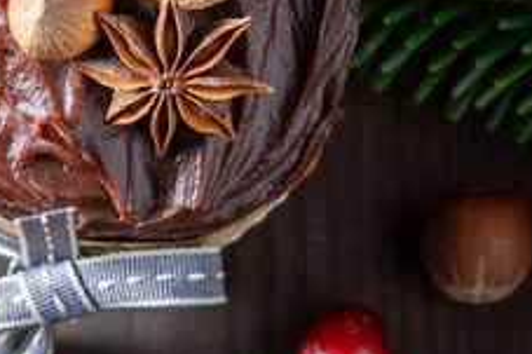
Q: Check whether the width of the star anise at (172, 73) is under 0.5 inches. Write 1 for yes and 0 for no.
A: 0
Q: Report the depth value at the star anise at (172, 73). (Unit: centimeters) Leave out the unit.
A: 35.4
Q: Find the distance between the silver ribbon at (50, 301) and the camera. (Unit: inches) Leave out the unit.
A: 15.2
